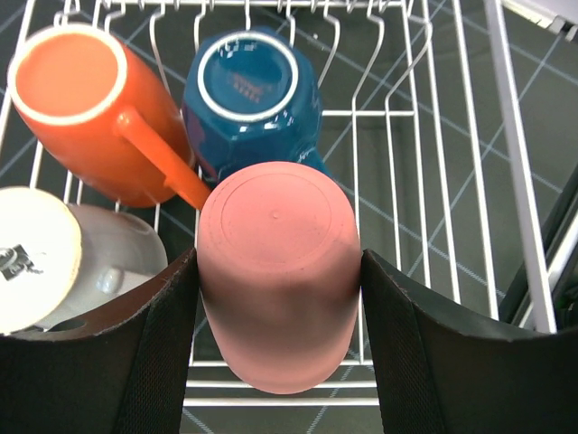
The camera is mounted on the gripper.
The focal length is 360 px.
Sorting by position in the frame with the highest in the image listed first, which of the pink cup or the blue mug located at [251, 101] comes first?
The blue mug
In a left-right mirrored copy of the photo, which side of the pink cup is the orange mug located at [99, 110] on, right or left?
Right
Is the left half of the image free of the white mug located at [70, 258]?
No
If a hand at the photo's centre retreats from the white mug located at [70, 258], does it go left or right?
Right
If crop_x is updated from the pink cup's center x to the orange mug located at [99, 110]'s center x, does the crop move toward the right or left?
Left
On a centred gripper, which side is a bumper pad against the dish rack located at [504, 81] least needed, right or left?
Left
